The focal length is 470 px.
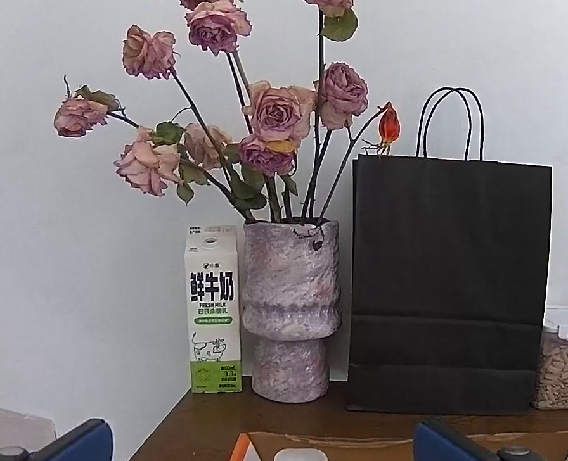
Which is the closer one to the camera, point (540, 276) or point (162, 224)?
point (540, 276)

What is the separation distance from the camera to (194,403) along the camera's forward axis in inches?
23.94

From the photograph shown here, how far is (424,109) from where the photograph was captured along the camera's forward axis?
63.9cm

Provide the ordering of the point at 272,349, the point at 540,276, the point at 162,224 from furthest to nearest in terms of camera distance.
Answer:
the point at 162,224 → the point at 272,349 → the point at 540,276

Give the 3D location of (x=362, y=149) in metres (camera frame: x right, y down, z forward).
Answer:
(0.113, -0.118, 0.671)

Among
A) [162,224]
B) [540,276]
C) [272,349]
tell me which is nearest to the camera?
[540,276]

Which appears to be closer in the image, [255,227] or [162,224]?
[255,227]

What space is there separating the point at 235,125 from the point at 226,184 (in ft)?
0.39

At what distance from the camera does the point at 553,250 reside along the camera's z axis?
64.0 centimetres

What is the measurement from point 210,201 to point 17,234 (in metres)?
0.40

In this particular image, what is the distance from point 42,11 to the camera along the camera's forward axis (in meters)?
0.75

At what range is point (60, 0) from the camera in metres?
0.74

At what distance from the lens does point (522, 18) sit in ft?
2.03

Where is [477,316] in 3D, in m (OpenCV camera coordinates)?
(0.247, 0.102, 0.560)

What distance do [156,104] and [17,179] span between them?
312mm

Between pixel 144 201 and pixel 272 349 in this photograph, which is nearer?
pixel 272 349

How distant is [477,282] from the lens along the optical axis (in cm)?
56.0

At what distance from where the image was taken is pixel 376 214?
584 millimetres

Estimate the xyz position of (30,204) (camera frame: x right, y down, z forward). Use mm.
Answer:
(-463, -62, 785)

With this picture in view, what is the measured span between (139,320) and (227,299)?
22.0cm

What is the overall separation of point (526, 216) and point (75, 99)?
1.867 feet

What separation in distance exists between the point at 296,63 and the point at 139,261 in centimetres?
40.2

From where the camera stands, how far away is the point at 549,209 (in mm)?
525
